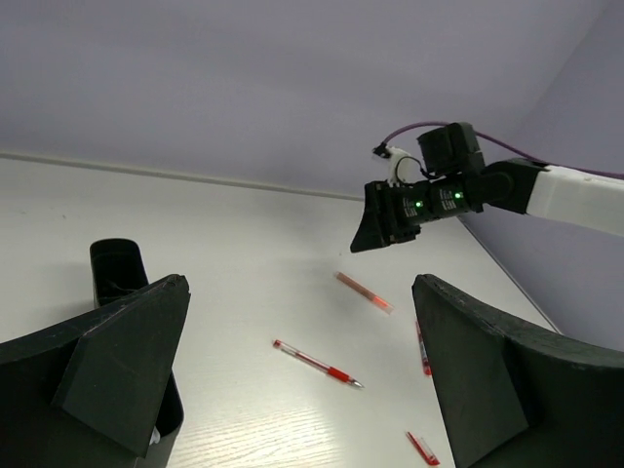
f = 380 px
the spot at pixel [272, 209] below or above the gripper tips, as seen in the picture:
above
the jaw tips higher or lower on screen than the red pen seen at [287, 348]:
higher
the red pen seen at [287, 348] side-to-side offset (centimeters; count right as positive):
-3
